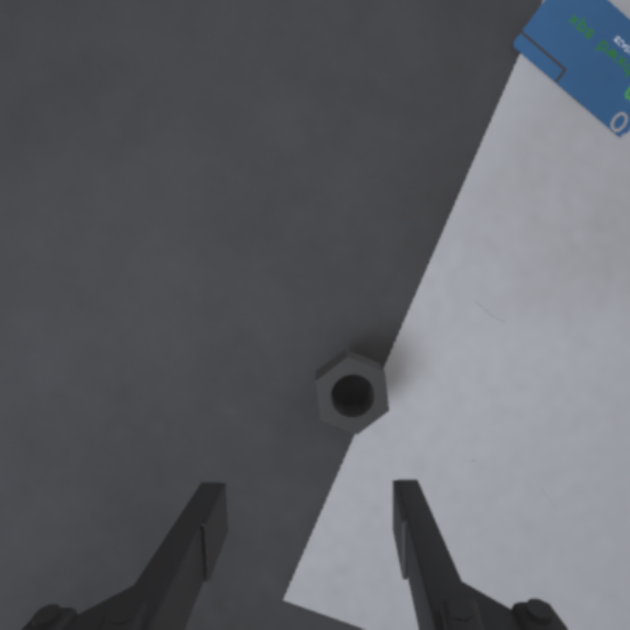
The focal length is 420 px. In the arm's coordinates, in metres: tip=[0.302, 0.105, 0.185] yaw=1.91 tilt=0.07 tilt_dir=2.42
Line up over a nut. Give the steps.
Nut: pixel (361, 409)
Where the gripper would land: (310, 389)
Offset right in the image ≈ 0.029 m
Offset up in the image ≈ -0.008 m
Image right, in the arm's axes = (cos(yaw), sin(yaw)) = (cos(1.91), sin(1.91)) = (-0.333, 0.943)
Image up, in the arm's axes = (-sin(yaw), cos(yaw)) = (-0.943, -0.333)
Move = offset right × image right + offset up × image up = 0.029 × (-0.333, 0.943) + (-0.008) × (-0.943, -0.333) = (-0.002, 0.030) m
Target = tip + move = (0.302, 0.105) + (-0.002, 0.030) = (0.300, 0.135) m
Distance to move = √((-0.002)² + 0.030²) = 0.030 m
Lined up already (within 0.02 m)? 0.030 ≥ 0.02, so no
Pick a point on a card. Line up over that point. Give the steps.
Card: pixel (595, 53)
Where the gripper would land: (310, 389)
Offset right in the image ≈ 0.169 m
Offset up in the image ≈ 0.193 m
Image right, in the arm's axes = (cos(yaw), sin(yaw)) = (cos(1.91), sin(1.91)) = (-0.333, 0.943)
Image up, in the arm's axes = (-sin(yaw), cos(yaw)) = (-0.943, -0.333)
Move = offset right × image right + offset up × image up = 0.169 × (-0.333, 0.943) + 0.193 × (-0.943, -0.333) = (-0.238, 0.095) m
Target = tip + move = (0.302, 0.105) + (-0.238, 0.095) = (0.064, 0.200) m
Distance to move = √((-0.238)² + 0.095²) = 0.256 m
Lined up already (within 0.02 m)? 0.256 ≥ 0.02, so no
